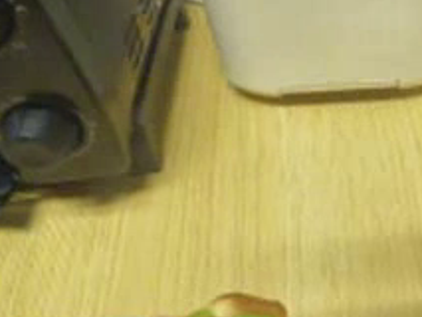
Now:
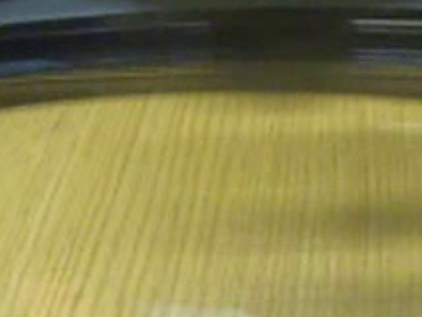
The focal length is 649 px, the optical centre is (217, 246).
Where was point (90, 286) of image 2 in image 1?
out of view
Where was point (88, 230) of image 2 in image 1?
out of view
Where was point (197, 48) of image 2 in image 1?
out of view
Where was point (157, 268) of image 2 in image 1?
out of view
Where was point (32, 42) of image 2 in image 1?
out of view
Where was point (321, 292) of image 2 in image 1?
out of view
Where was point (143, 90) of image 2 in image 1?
out of view
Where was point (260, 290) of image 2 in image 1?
out of view
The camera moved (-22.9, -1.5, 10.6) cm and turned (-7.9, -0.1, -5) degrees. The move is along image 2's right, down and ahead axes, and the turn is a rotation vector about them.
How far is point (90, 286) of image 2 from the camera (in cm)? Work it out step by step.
Same point in image 1: out of view, so can't triangulate
Depth ~ 19.8 cm
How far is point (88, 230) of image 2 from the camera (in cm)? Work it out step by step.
Same point in image 1: out of view, so can't triangulate
Depth ~ 20.9 cm
